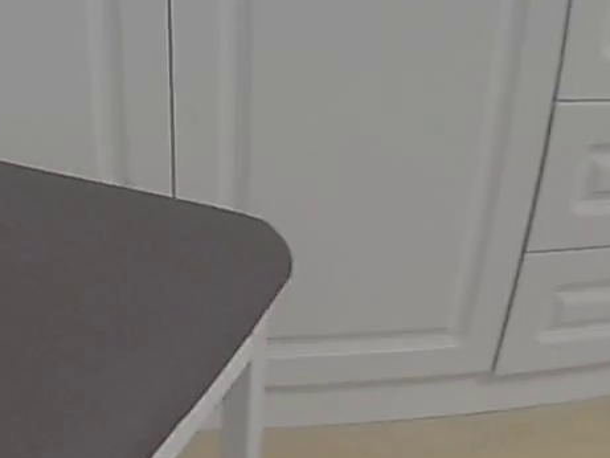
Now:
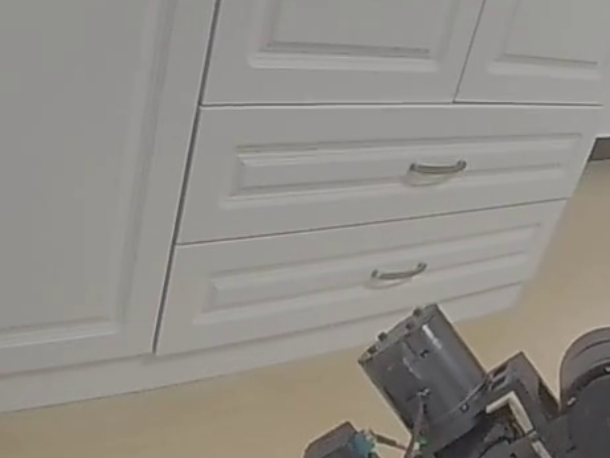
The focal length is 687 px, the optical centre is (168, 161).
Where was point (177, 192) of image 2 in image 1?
[531, 195]
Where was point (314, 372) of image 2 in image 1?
out of view
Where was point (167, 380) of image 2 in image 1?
[504, 403]
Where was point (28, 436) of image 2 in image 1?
[358, 450]
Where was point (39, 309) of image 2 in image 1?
[382, 316]
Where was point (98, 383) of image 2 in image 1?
[433, 401]
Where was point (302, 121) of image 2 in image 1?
out of view
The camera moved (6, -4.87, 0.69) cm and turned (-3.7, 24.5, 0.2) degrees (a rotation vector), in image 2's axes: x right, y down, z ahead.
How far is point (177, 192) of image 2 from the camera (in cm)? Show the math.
Match in image 1: (531, 195)
Lens distortion: too large to triangulate
Depth by eye: about 79.6 cm
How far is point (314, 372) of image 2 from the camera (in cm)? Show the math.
Match in image 1: out of view, so can't triangulate
Depth by eye: about 104.3 cm
